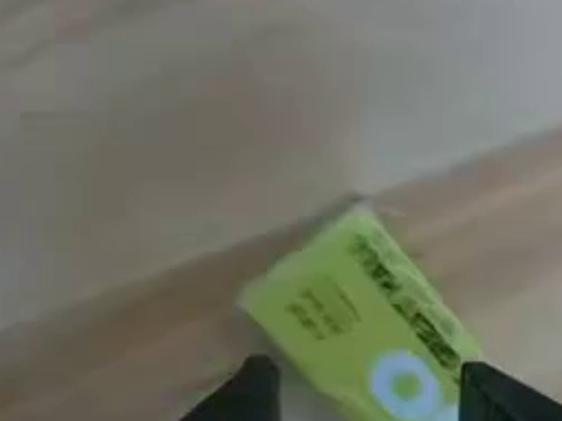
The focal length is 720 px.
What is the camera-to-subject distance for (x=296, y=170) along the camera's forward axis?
13.9 centimetres

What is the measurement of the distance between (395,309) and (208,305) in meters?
0.037

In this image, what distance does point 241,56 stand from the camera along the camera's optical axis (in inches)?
5.31

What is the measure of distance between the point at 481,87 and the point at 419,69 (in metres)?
0.012

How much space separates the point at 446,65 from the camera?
0.136 metres

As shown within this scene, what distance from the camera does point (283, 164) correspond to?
0.139m

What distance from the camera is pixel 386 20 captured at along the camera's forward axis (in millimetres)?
135

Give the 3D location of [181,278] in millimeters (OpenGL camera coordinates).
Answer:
(-19, -14, -142)

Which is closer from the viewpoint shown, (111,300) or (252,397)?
(252,397)

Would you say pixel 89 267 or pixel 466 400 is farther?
pixel 89 267

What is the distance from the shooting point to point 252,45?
135mm

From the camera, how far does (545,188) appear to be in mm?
141

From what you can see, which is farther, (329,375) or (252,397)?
(329,375)

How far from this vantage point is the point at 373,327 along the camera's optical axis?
0.137 metres

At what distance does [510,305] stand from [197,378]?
66 millimetres

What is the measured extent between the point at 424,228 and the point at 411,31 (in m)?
0.038

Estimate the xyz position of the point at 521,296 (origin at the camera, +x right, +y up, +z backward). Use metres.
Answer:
(0.050, -0.018, -0.144)
